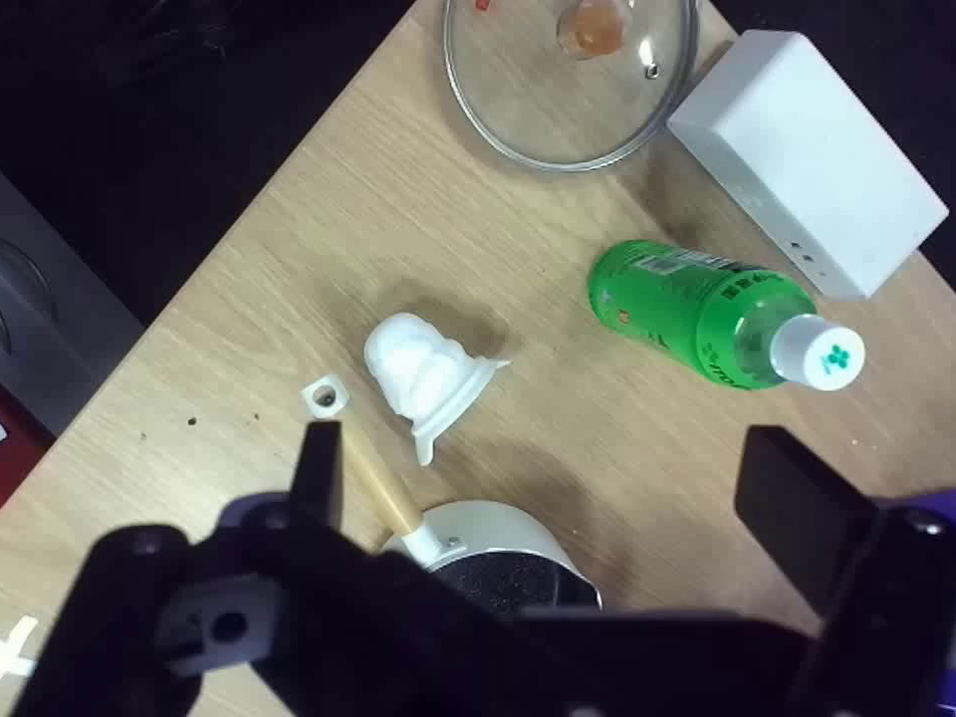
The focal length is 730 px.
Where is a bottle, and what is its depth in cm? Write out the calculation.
Position in the image: (721, 312)
Edge pixels: (712, 379), (740, 263)
Apparent size = √((740 - 712)² + (379 - 263)²) = 119 px
Physical size ≈ 6.3 cm
Depth = focal length × physical size / apparent size = 730 × 6.3 / 119 = 38.6 cm
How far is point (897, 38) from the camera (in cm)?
127.6
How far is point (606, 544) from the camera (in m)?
0.59
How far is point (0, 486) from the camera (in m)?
0.70
